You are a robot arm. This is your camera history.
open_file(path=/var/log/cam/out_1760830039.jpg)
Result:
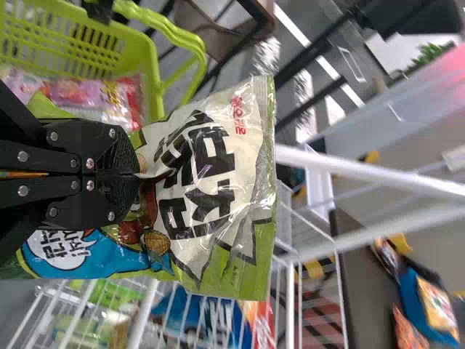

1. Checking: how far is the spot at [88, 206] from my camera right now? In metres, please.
0.133 m
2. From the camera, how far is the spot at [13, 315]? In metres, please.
0.938 m
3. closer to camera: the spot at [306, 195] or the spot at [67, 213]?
the spot at [67, 213]
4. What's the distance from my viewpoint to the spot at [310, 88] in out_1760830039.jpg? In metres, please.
4.030 m
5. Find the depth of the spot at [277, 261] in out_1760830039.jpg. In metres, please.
0.524 m
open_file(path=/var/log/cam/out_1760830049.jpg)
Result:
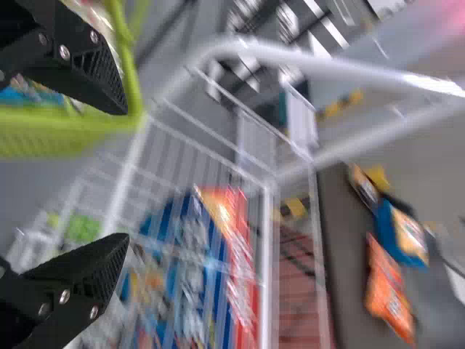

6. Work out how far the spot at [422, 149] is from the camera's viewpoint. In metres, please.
1.375 m
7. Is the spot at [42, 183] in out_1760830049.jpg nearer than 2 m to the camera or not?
yes
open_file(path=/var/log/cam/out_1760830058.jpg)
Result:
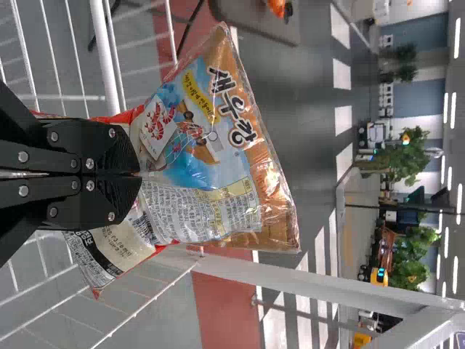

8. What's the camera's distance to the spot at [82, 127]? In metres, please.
0.135 m
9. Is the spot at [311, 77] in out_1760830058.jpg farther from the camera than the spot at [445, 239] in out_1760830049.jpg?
no
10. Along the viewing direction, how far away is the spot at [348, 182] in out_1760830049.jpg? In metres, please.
1.264 m
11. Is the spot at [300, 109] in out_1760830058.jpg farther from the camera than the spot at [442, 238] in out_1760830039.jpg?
yes
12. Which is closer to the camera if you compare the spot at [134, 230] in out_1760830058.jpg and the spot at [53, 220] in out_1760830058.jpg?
the spot at [53, 220] in out_1760830058.jpg
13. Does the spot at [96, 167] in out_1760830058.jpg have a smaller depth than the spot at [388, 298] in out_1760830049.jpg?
yes
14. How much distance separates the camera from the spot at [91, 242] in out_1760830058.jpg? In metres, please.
0.208 m
